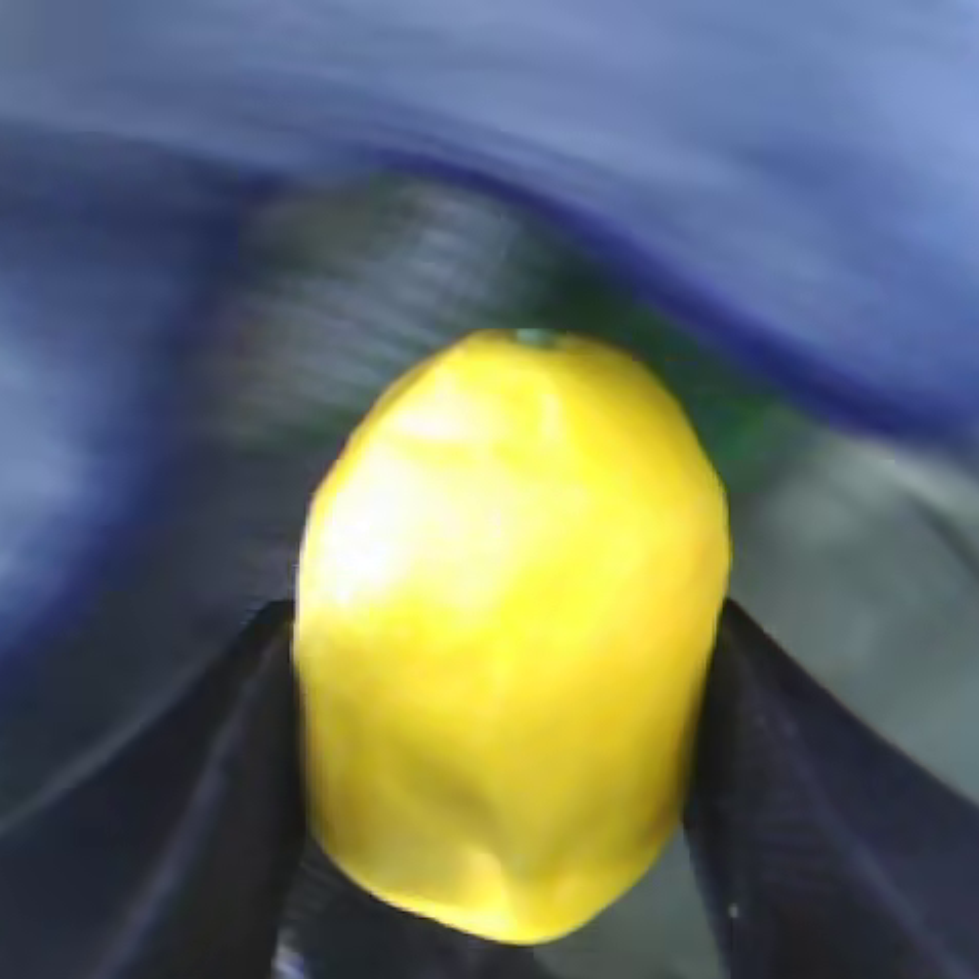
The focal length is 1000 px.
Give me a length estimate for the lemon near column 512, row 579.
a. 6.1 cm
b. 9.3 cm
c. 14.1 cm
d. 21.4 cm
a. 6.1 cm
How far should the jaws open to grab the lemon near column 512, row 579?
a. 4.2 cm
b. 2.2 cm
a. 4.2 cm
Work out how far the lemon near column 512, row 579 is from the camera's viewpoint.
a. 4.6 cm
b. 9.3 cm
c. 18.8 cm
b. 9.3 cm
